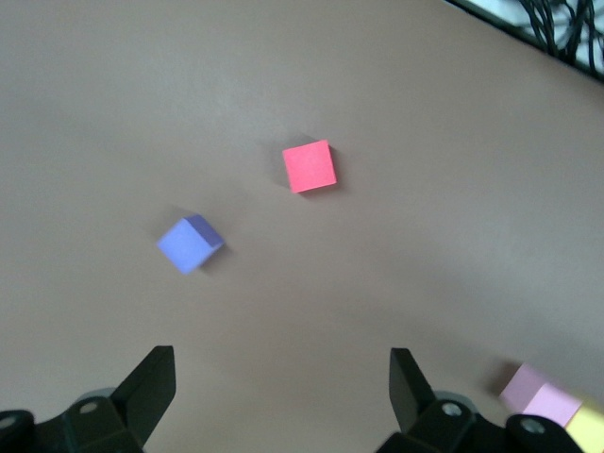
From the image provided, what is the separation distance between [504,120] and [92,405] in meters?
0.584

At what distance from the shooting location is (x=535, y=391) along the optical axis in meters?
0.510

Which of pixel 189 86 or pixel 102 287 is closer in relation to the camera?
pixel 189 86

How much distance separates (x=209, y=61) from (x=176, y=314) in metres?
0.402

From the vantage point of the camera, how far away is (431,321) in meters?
0.570

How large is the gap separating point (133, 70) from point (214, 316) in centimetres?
40.5

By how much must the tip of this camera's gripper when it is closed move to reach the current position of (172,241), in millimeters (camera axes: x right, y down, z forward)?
(-180, -47, 360)

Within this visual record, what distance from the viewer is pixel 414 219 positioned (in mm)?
551

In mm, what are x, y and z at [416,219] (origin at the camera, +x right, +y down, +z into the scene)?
(168, -17, 551)

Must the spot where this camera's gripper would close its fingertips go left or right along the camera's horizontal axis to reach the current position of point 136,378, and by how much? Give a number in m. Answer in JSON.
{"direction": "left", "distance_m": 0.046}

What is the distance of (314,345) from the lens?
590 millimetres

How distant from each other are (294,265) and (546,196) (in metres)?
0.388

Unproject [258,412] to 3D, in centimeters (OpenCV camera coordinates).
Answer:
(-7.9, 30.8, 61.4)

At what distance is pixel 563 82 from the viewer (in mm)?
510

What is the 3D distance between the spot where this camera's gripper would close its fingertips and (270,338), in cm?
44.7

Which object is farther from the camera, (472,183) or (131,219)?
(131,219)

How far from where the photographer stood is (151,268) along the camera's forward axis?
59.5cm

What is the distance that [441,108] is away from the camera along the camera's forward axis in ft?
1.733

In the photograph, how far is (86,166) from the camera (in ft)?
1.908

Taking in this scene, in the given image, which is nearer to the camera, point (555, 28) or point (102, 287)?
point (555, 28)

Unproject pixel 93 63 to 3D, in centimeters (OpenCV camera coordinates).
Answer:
(-32.6, -25.8, 55.9)

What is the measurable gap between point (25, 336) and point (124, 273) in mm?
220

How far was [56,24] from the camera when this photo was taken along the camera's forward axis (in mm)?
556

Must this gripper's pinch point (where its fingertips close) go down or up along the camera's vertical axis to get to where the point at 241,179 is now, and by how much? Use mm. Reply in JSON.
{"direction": "up", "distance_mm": 141}

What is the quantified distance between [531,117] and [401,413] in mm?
535
